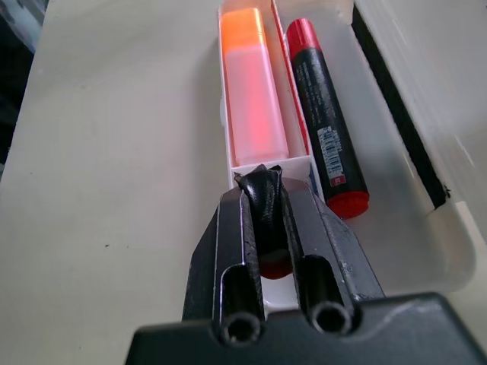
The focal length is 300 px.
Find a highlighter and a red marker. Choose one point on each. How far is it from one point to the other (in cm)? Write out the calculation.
Highlighter: at (250, 98), depth ≈ 14.8 cm
Red marker: at (324, 128), depth ≈ 13.5 cm
Gap in the image plane ≈ 3.7 cm
Depth gap = 14.8 - 13.5 = 1.3 cm
Total distance = √(gap in the image plane² + depth gap²) = √(3.7² + 1.3²) = 3.9 cm
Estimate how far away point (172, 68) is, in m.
0.194
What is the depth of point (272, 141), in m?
0.136
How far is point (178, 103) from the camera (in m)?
0.178
